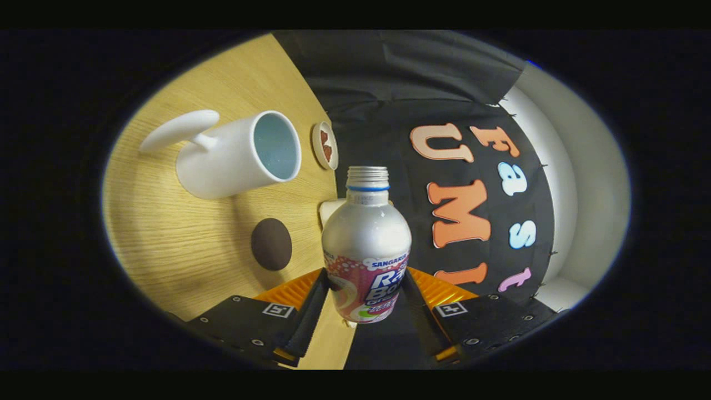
<question>What is the distance between the camera and the surface at 243,293? Reply in plain English.</question>
<answer>The range from the camera to the surface at 243,293 is 0.146 m.</answer>
<question>Tell me how far into the scene the surface at 305,333 sits, measured from the camera. Reply in plain English.</question>
<answer>The surface at 305,333 is at a depth of 0.068 m.</answer>
<question>How far is the surface at 346,121 from where the picture was taken? Reply in plain English.</question>
<answer>The estimated depth of the surface at 346,121 from the camera is 0.792 m.</answer>
